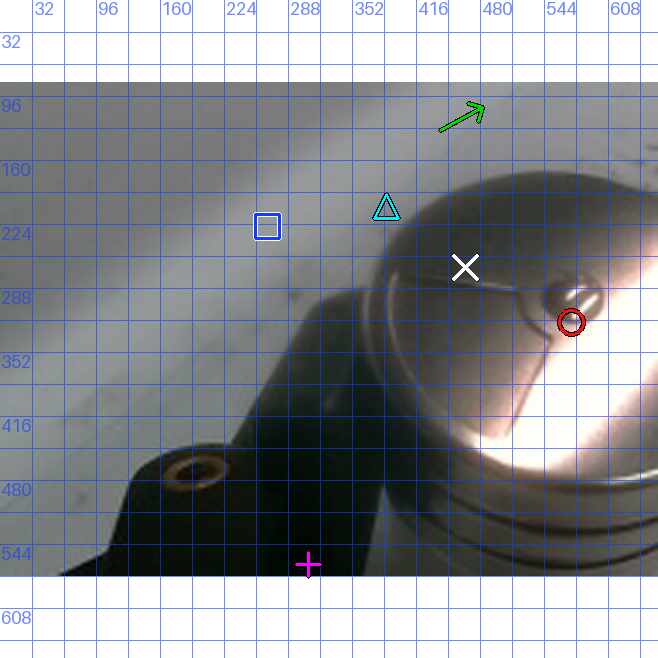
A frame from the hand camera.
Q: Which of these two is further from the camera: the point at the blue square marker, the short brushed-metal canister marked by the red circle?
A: The point at the blue square marker is deeper.
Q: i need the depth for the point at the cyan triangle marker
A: Maybe 205 millimeters.
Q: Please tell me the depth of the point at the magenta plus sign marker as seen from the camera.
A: Close to 77 millimeters.
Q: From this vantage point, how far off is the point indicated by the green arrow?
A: That's 231 millimeters.
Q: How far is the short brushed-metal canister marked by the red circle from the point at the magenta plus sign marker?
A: My estimate is 37 millimeters.
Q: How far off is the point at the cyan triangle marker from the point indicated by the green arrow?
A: Around 55 millimeters, point to point.
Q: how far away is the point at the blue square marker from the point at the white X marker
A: They're about 142 millimeters apart.
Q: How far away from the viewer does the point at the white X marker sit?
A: The depth is 65 millimeters.
